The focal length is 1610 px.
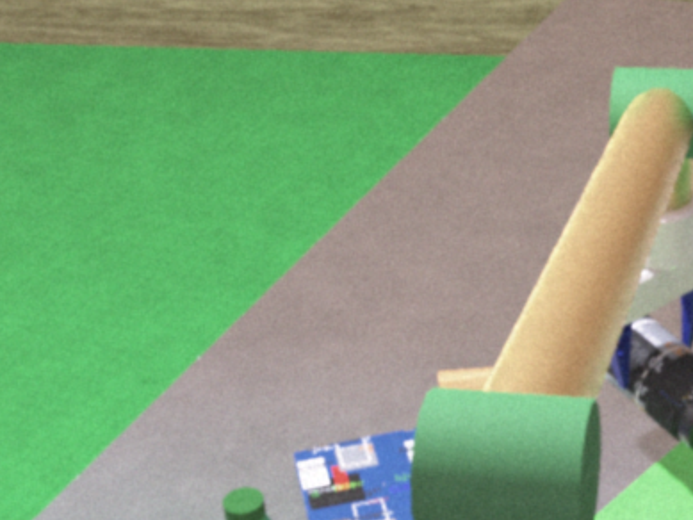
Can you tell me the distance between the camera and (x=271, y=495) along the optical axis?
54.22 inches

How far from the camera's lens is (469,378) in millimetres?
1427

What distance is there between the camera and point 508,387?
68.4 centimetres

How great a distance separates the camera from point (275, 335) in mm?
1592

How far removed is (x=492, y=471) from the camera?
2.093 ft

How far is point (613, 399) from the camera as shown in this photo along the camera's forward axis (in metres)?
1.44

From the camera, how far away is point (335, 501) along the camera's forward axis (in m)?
1.34
